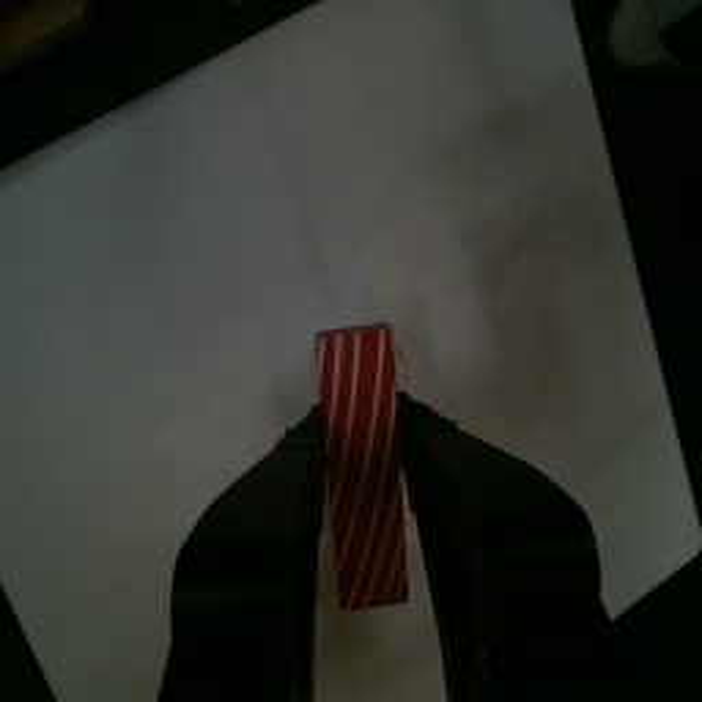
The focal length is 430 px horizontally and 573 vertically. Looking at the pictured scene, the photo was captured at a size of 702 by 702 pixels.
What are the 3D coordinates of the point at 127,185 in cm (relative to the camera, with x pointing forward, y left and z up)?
(13.7, 7.2, 4.1)

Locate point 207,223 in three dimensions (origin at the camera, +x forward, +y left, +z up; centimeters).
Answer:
(14.1, 4.8, 3.2)

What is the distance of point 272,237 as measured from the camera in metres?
0.14

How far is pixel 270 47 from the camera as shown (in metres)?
0.14

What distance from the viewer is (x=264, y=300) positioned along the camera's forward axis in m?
0.14

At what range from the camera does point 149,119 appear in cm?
13.6

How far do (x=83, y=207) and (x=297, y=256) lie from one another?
2.72 inches

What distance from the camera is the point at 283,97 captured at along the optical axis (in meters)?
0.14

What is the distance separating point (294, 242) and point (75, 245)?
70mm

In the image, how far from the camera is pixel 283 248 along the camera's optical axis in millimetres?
144

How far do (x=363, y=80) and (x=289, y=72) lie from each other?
24 mm

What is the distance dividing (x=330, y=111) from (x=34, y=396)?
0.12m

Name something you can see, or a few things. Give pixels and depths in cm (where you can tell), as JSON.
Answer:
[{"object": "white board", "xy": [245, 248], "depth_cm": 14.3}, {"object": "salmon", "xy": [357, 456]}]

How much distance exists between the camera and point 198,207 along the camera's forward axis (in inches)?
5.52

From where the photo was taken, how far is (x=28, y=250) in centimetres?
13.6
